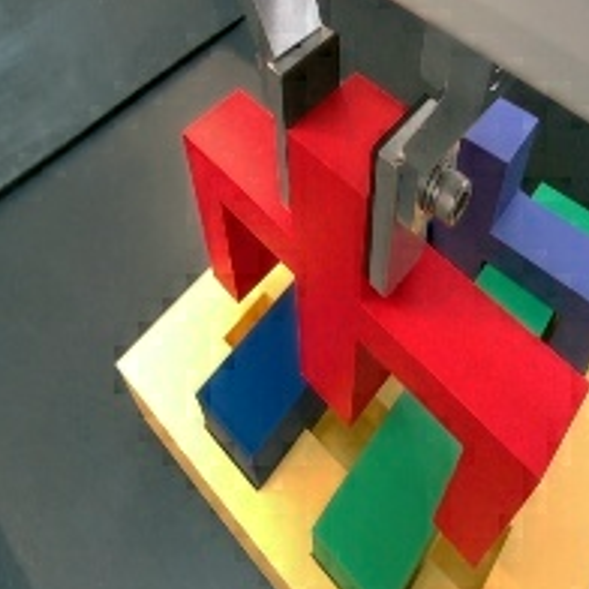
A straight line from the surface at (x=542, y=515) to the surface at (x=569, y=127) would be 22.8 cm long.
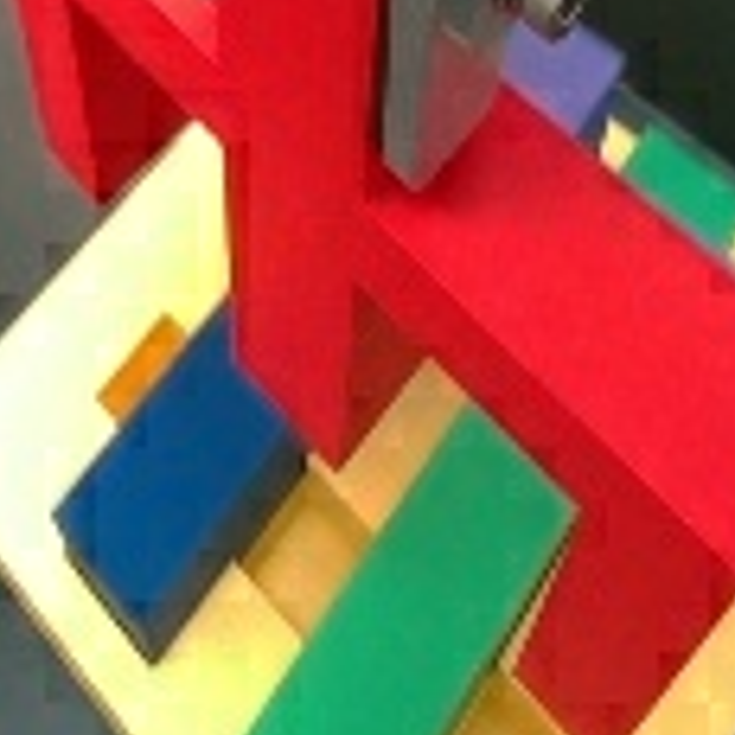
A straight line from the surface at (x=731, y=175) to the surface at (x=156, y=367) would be 25.5 cm long.
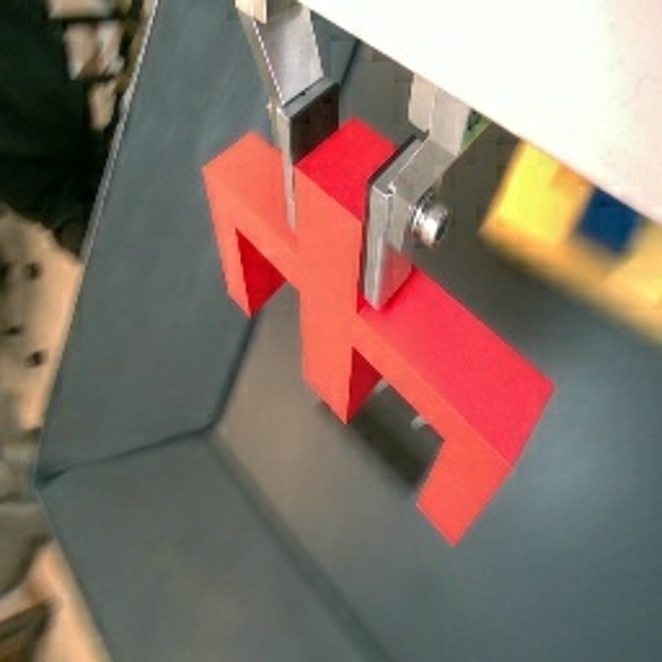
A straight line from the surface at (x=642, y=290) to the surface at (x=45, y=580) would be 233.2 cm long.
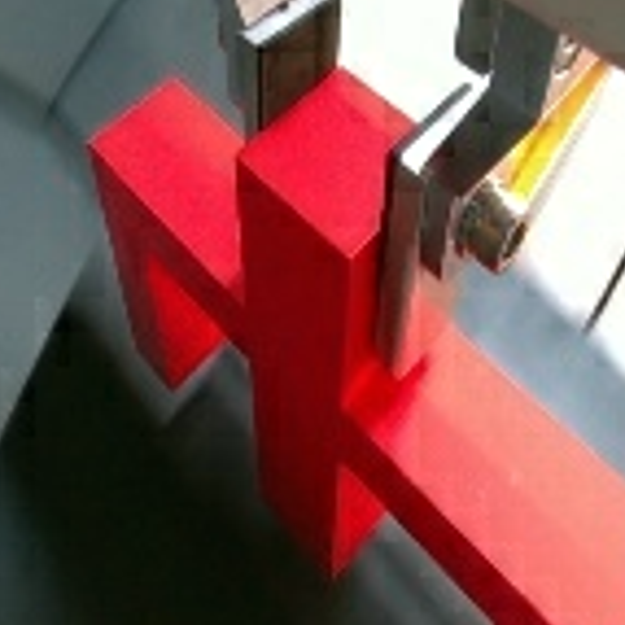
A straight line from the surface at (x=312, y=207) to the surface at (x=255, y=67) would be 2.2 cm long.
